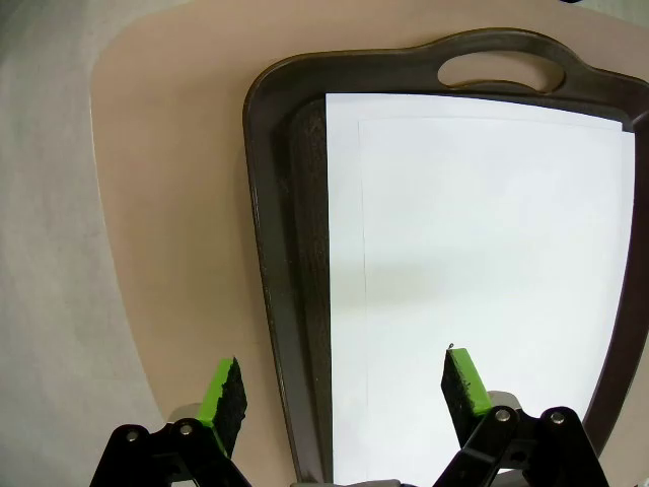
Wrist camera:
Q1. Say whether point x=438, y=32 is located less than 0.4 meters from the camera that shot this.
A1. Yes

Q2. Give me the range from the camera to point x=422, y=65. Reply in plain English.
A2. Measured from the camera, point x=422, y=65 is 169 millimeters away.

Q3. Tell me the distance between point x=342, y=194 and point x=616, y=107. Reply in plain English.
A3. Taking depth into account, point x=342, y=194 and point x=616, y=107 are 206 millimeters apart.

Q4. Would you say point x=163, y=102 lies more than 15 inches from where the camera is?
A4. No

